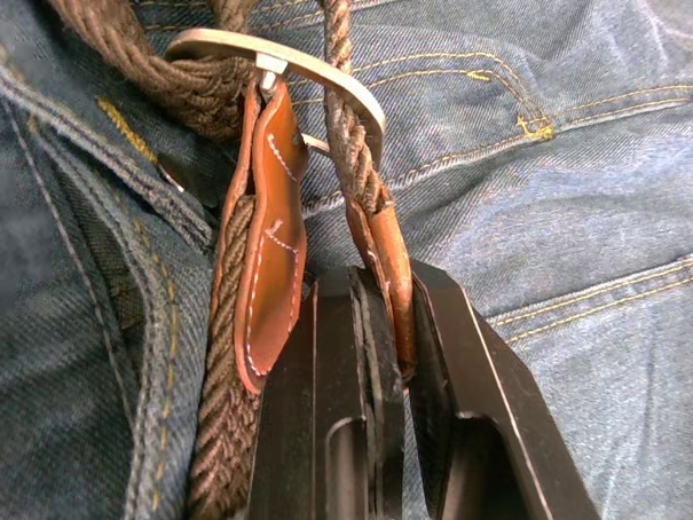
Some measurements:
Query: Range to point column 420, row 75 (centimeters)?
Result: 14.4 cm
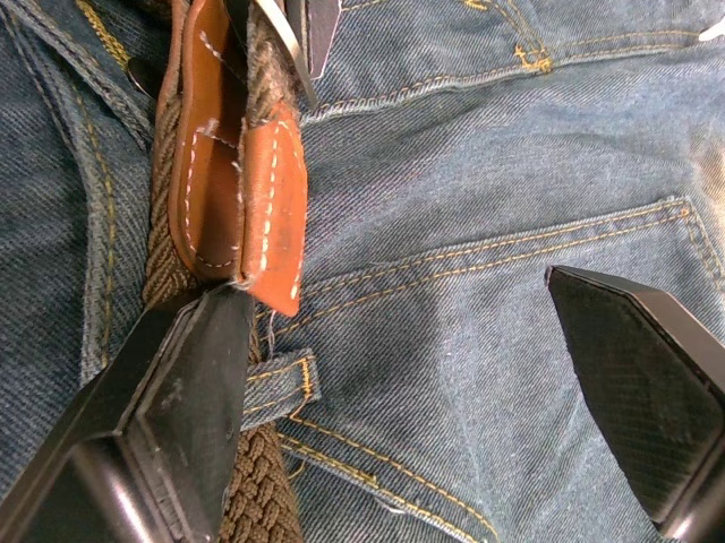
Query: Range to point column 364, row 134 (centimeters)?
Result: 14.3 cm
